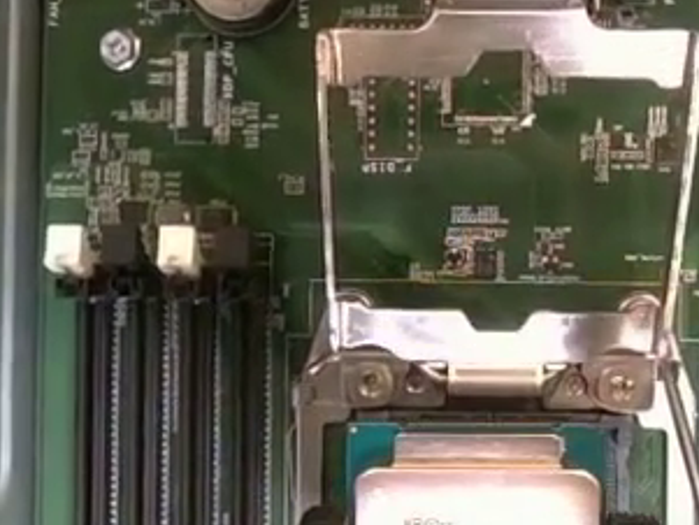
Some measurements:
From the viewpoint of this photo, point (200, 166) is 182 millimeters away.
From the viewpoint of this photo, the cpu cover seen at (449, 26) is 141 millimeters away.
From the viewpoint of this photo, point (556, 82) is 174 millimeters away.
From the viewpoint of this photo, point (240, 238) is 165 millimeters away.
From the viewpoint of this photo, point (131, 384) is 179 millimeters away.
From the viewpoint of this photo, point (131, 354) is 179 millimeters away.
